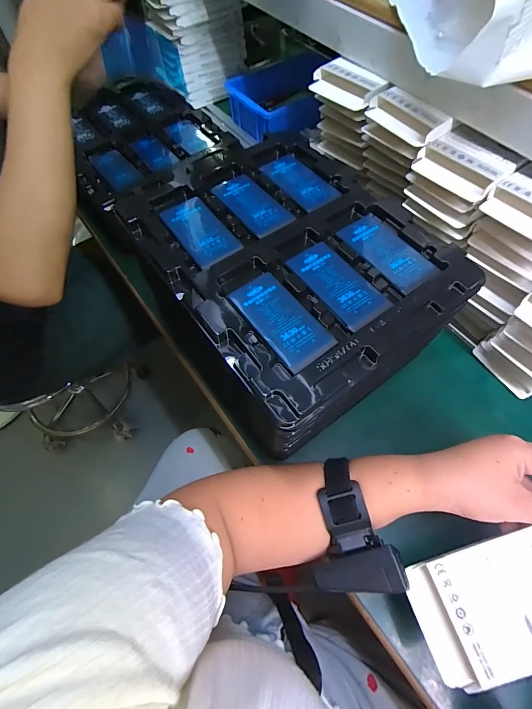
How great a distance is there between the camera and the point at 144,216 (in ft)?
1.018

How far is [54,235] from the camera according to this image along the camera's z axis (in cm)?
36.6

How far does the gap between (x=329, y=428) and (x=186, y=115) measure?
52.5 cm

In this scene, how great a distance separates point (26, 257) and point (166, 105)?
1.193 feet

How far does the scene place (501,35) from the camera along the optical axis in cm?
22.3

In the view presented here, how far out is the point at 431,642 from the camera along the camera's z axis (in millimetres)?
249

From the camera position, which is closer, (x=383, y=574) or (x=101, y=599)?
(x=101, y=599)

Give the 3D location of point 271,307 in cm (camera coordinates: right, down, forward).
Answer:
(0.5, -3.7, 26.4)

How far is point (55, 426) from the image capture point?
1.045 metres

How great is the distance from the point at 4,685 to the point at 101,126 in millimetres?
648

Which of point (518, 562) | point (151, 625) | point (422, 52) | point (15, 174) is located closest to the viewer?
point (151, 625)

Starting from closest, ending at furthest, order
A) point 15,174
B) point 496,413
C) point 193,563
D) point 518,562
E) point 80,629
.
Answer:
point 80,629
point 193,563
point 518,562
point 15,174
point 496,413

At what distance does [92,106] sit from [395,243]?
1.802 ft

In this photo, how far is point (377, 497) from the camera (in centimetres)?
26.7

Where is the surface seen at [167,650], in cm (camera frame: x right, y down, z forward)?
(-4.9, 14.7, 16.4)

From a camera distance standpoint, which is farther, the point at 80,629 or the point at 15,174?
the point at 15,174

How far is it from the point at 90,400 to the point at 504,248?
3.811ft

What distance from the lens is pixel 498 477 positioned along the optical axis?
0.251m

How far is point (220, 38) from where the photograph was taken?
61.4 cm

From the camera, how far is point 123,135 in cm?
50.6

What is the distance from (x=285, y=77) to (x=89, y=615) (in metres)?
0.856

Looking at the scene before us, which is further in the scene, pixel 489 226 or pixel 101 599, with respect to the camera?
pixel 489 226

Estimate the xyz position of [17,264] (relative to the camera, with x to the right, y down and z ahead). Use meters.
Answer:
(-0.274, -0.100, 0.365)
